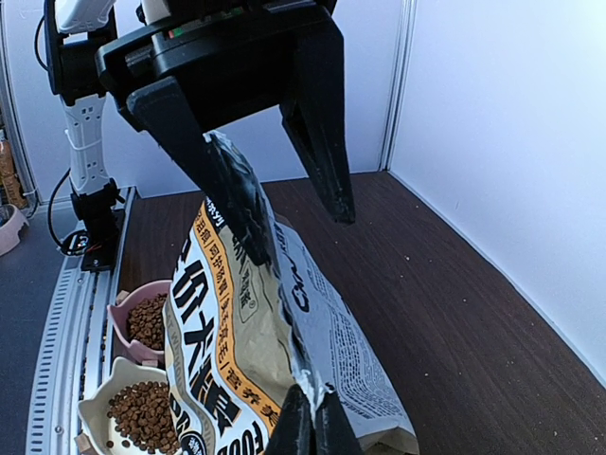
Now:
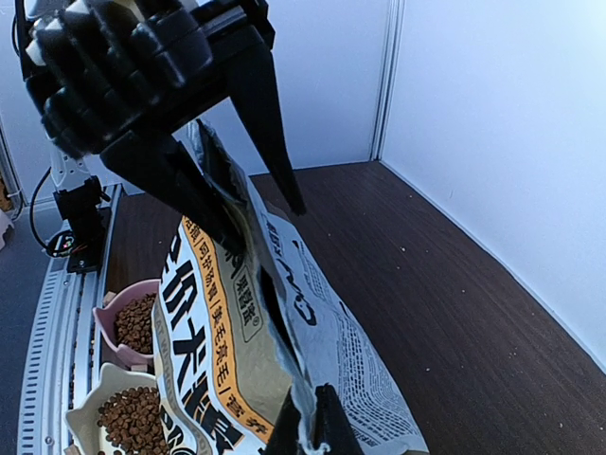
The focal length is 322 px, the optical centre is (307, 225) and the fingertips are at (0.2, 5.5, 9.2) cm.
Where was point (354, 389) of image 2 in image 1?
[351, 374]
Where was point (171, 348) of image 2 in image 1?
[182, 339]
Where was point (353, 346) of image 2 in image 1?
[349, 337]
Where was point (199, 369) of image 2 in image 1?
[206, 353]
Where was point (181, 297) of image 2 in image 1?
[191, 293]
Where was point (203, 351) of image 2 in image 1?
[210, 337]
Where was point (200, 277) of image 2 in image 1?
[210, 275]
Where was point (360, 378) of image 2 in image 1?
[357, 366]
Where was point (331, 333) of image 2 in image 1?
[325, 322]
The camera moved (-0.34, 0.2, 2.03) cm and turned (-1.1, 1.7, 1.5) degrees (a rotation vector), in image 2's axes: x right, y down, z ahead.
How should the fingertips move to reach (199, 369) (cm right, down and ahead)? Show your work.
In image 1: (206, 353)
Lens distortion: too large to triangulate
Estimated depth ≈ 15.3 cm
Right of the camera ≈ -5.8 cm
Down from the camera ≈ 7.7 cm
Offset = (right, down, depth) - fingertips = (-5.8, 7.7, 15.3) - (0.2, 5.5, 9.2) = (-6.0, 2.2, 6.1) cm
Would closing now pinch that exact spot? no
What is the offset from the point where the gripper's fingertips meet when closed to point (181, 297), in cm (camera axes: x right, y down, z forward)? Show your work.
In image 1: (191, 293)
Lens distortion: small
With the camera's turn undone = (191, 293) rotated by (1.1, -1.7, -1.5) degrees = (182, 290)
Shift in y = 290 - 297 = -7 px, too small to triangulate
Estimated depth ≈ 20.1 cm
Right of the camera ≈ -8.5 cm
Down from the camera ≈ 4.8 cm
Offset = (right, down, depth) - fingertips = (-8.5, 4.8, 20.1) - (0.2, 5.5, 9.2) = (-8.7, -0.7, 10.9) cm
Would closing now pinch that exact spot? no
